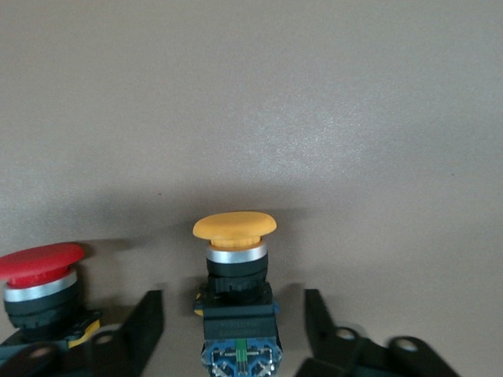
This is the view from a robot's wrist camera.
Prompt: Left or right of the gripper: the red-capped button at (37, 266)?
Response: Left, no doubt.

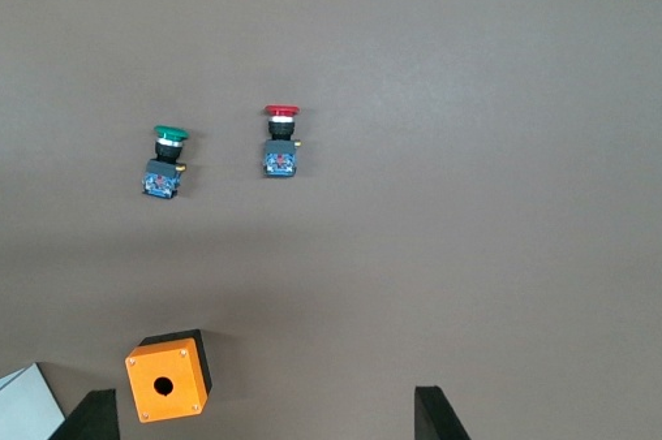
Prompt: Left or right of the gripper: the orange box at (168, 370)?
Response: Left, no doubt.

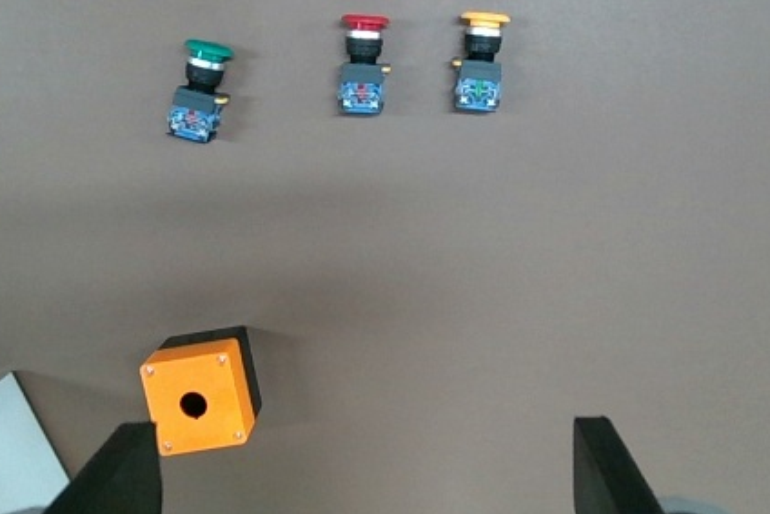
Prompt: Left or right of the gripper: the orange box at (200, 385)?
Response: Left, no doubt.

